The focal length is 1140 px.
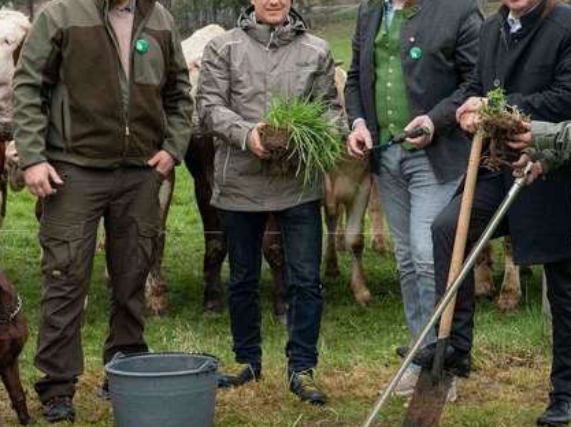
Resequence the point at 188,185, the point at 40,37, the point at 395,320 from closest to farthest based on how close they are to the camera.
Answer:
1. the point at 40,37
2. the point at 395,320
3. the point at 188,185

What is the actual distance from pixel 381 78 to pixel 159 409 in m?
2.04

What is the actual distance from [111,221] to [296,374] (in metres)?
1.25

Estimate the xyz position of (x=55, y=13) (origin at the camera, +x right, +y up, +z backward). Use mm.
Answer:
(-1117, 974, -5487)

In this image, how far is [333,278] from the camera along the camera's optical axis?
946 centimetres

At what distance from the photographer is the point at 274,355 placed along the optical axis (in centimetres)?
704

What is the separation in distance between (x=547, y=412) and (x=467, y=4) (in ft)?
6.74

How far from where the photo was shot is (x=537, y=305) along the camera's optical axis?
27.8ft

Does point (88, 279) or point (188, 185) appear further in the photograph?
point (188, 185)

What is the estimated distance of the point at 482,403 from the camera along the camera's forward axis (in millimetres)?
5969

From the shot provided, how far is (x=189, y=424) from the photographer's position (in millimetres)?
5281

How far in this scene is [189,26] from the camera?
56.6m

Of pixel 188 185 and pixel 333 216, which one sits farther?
pixel 188 185

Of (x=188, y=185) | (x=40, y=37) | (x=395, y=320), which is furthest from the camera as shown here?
(x=188, y=185)

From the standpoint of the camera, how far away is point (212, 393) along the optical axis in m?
5.36

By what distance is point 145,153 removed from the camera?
5.76 m

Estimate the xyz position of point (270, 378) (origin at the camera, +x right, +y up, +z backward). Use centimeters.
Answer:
(-8, -90, -627)

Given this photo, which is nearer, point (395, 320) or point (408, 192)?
point (408, 192)

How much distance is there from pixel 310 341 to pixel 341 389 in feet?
1.17

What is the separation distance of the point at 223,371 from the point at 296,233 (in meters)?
1.10

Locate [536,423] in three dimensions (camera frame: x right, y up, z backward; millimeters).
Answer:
(1198, -1004, -5545)

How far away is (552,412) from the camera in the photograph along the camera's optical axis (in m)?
5.55

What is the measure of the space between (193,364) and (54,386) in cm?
72
